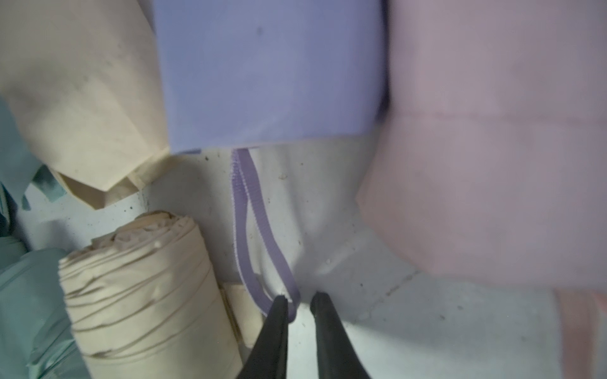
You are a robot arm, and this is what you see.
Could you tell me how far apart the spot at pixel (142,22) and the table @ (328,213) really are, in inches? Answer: 4.3
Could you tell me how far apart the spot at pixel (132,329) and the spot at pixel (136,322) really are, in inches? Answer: 0.1
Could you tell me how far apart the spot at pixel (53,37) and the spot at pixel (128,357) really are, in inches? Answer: 4.6
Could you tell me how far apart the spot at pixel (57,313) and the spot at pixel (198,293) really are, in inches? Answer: 4.8
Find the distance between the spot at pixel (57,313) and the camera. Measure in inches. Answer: 5.2
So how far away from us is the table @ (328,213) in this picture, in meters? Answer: 0.091
